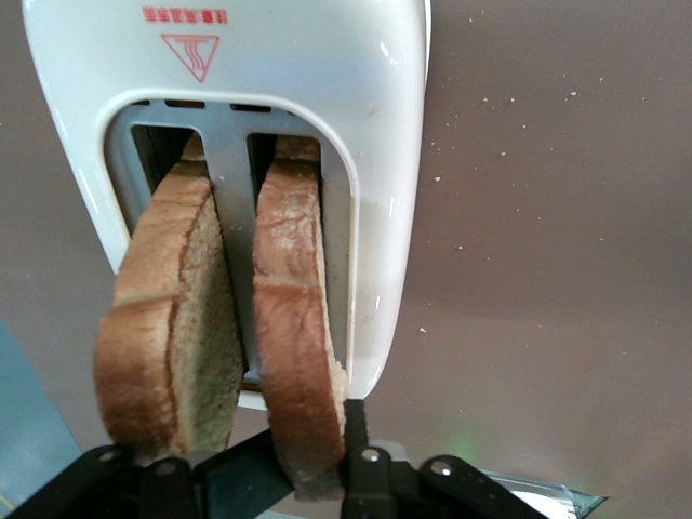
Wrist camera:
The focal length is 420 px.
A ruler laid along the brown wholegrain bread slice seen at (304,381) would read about 11.0 cm.
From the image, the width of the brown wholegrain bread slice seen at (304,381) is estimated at 1.9 cm.
